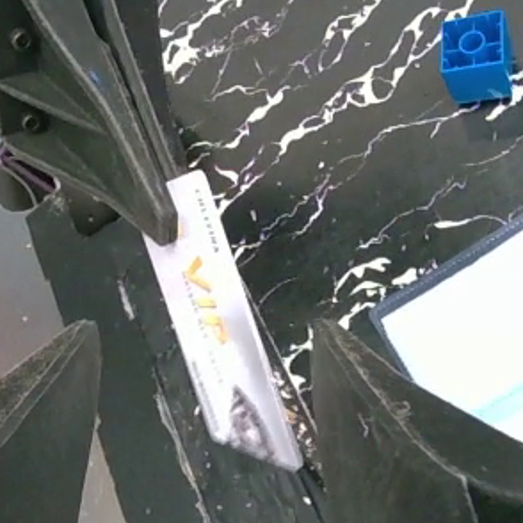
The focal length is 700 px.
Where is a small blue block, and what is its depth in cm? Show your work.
Location: (477, 56)
Endpoints: (469, 16), (482, 100)
Apparent size = √((482 - 469)² + (100 - 16)²) = 85 px
Real size ≈ 4.6 cm
Distance from the camera = focal length · real size / apparent size = 700 · 4.6 / 85 = 37.9 cm
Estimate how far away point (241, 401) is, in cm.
20.5
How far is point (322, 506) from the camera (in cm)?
38.6
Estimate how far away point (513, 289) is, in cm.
35.3
